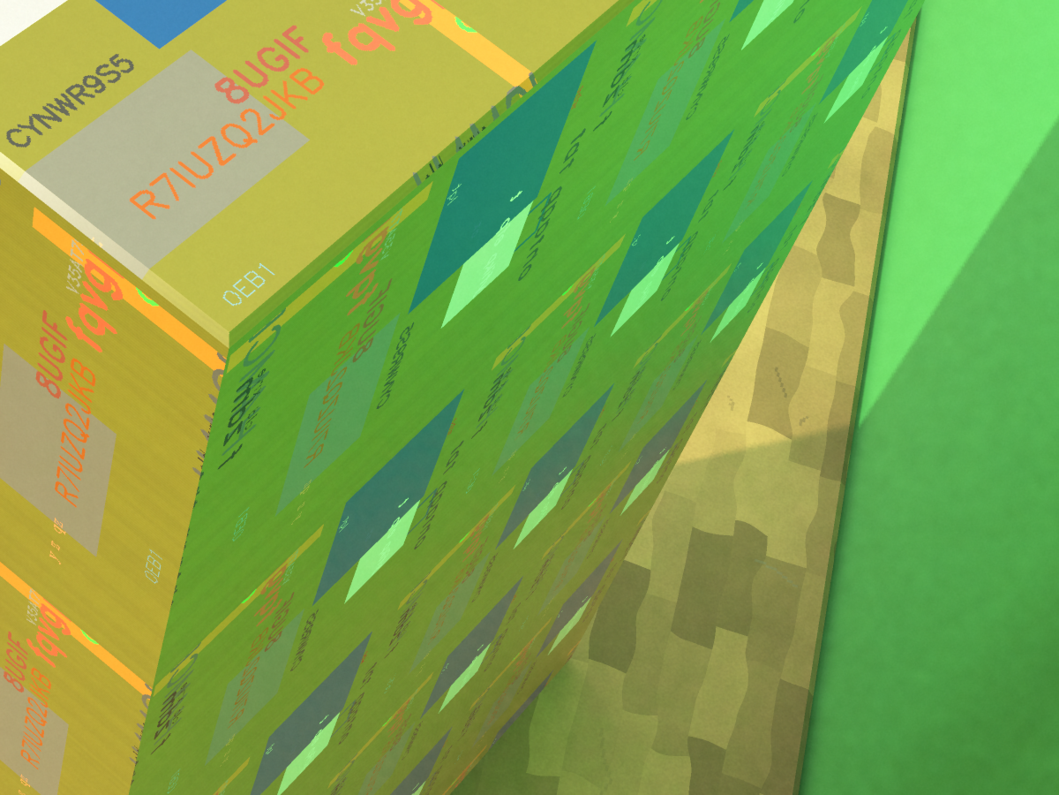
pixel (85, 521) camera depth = 22.7 centimeters
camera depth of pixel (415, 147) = 20.7 centimeters
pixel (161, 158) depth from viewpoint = 19.9 centimeters
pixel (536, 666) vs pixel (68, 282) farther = pixel (536, 666)
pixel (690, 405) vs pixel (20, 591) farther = pixel (690, 405)
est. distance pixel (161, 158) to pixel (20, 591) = 6.7 centimeters
